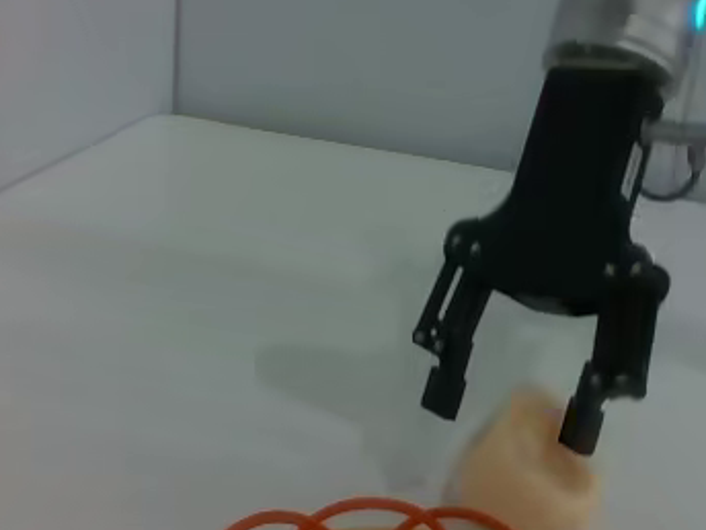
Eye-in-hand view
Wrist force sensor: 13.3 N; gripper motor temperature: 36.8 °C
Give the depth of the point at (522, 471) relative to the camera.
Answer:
47.9 cm
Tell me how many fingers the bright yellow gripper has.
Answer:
The gripper is black, with two fingers.
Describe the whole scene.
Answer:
A black two-fingered robot gripper hangs over a white surface with plain pale walls behind it. A blurry peach-colored object sits below the gripper, and part of something with curved orange-red edges shows at the bottom of the photo.
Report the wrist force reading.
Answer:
The wrist force sensor reads 13.3 N.
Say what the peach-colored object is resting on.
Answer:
A white surface
